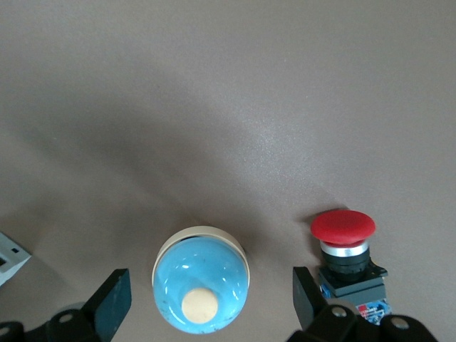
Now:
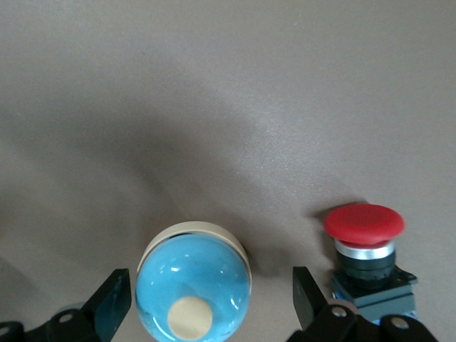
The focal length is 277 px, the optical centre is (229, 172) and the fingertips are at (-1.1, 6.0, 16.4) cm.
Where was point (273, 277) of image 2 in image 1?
[268, 272]
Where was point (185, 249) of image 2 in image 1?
[194, 250]
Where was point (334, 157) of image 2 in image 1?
[319, 171]
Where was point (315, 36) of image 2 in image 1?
[302, 70]
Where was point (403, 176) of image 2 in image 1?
[378, 186]
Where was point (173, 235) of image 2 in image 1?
[183, 238]
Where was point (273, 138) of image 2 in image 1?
[268, 155]
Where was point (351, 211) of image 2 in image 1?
[333, 216]
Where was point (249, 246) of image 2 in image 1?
[247, 246]
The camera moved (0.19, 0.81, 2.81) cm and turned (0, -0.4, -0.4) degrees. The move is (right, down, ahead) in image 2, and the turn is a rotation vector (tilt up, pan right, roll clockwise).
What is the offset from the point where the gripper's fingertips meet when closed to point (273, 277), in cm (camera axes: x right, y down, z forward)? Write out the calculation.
Match in image 1: (268, 272)
Lens distortion: small
Corrected for the turn = (268, 272) rotated by (0, 0.4, 0.4) degrees = (269, 272)
Parallax in y = 272 - 277 = -5 px, too small to triangulate
Estimated depth ≈ 16.3 cm
Right of the camera = (x - centre x) × depth / focal length = (273 - 229) × 16.3 / 277 = 2.6 cm
Down from the camera = (y - centre y) × depth / focal length = (277 - 172) × 16.3 / 277 = 6.2 cm
Offset = (right, down, depth) - fingertips = (2.6, 6.2, 16.3) - (-1.1, 6.0, 16.4) = (3.7, 0.2, -0.1) cm
Is that point where the fingertips would close? maybe
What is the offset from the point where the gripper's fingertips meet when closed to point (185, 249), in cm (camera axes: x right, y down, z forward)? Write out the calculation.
Match in image 1: (194, 250)
Lens distortion: small, but the point shifts too little to triangulate reliably
Estimated depth ≈ 13.3 cm
Right of the camera = (x - centre x) × depth / focal length = (185 - 229) × 13.3 / 277 = -2.1 cm
Down from the camera = (y - centre y) × depth / focal length = (249 - 172) × 13.3 / 277 = 3.7 cm
Offset = (right, down, depth) - fingertips = (-2.1, 3.7, 13.3) - (-1.1, 6.0, 16.4) = (-1.0, -2.3, -3.1) cm
Is that point where the fingertips would close? no
